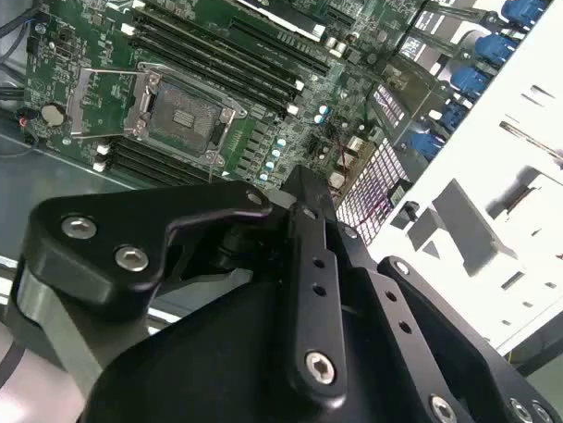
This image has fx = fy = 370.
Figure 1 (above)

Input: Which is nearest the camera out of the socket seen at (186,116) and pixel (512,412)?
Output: Pixel (512,412).
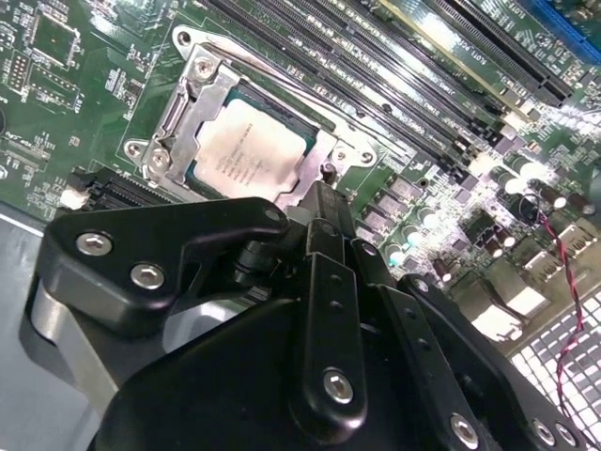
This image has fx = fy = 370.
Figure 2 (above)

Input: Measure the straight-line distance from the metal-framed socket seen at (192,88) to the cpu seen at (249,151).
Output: 3.6cm.
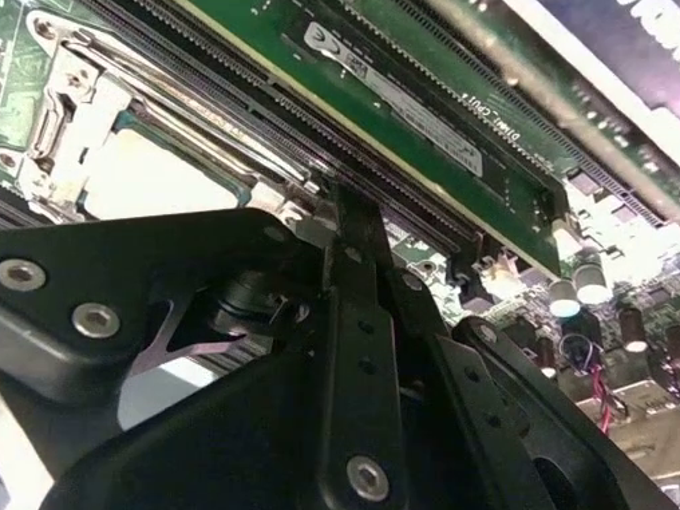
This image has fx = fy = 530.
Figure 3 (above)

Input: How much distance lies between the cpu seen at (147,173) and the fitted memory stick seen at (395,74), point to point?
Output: 7.8cm.
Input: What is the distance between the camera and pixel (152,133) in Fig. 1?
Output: 35.0cm.
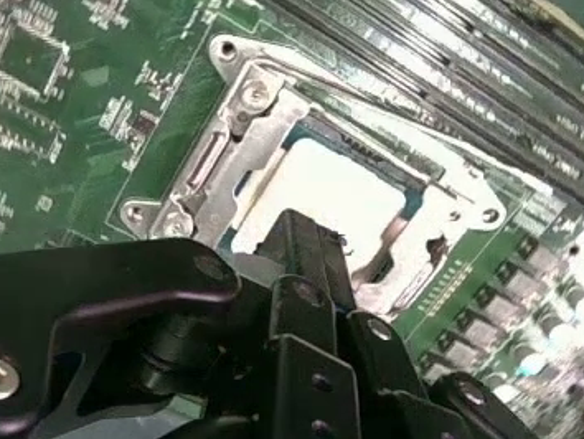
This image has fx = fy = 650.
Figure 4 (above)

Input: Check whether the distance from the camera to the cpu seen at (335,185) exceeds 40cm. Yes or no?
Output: No.
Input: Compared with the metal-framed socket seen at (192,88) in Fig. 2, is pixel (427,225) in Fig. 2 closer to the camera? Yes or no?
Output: No.
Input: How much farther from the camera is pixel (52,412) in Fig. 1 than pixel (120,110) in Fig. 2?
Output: 22.0cm.
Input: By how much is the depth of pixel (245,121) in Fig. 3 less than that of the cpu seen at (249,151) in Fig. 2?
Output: 3.0cm.
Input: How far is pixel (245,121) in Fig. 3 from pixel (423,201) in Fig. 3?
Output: 5.3cm.
